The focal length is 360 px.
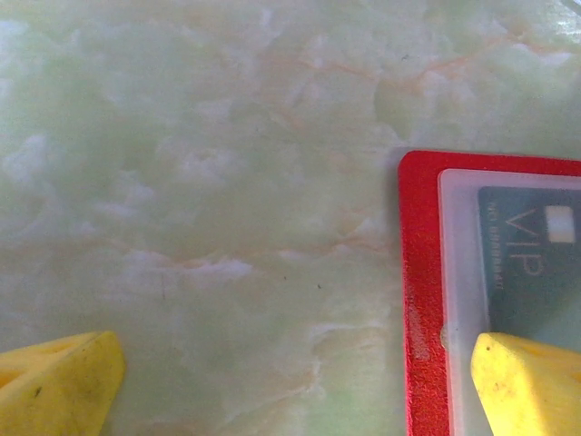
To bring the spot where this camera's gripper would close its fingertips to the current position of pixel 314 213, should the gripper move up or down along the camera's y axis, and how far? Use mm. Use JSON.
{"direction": "up", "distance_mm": 31}

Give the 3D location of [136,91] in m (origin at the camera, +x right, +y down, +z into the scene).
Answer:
(-0.047, -0.039, 0.108)

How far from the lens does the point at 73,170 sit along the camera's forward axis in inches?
4.03

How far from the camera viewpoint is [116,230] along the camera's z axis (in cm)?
10.1

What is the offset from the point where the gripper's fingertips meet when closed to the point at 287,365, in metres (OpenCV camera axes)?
(-0.002, 0.011, 0.004)

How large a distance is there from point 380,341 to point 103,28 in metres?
0.128

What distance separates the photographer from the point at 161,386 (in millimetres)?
95

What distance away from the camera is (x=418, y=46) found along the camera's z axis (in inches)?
4.73

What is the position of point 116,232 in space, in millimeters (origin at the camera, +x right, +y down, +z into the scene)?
(-49, 4, 101)

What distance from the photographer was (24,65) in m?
0.106

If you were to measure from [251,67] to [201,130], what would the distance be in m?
0.026

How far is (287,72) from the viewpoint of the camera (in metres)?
0.114

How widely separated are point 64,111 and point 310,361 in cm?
10.3

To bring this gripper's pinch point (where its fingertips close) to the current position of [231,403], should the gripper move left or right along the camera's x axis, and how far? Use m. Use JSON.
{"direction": "left", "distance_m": 0.017}

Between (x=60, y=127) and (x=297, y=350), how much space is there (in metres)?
0.095

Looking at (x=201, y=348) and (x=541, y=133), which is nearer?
(x=201, y=348)

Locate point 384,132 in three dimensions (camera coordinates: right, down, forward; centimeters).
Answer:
(3.0, -2.7, 11.3)

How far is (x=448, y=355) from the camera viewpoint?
101 mm

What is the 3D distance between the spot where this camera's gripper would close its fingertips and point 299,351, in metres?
0.009

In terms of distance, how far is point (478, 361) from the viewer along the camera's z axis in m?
0.092

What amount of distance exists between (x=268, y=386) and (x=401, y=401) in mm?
38

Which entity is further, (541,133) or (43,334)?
(541,133)

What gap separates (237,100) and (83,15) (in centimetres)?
5.6

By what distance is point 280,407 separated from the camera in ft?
0.317
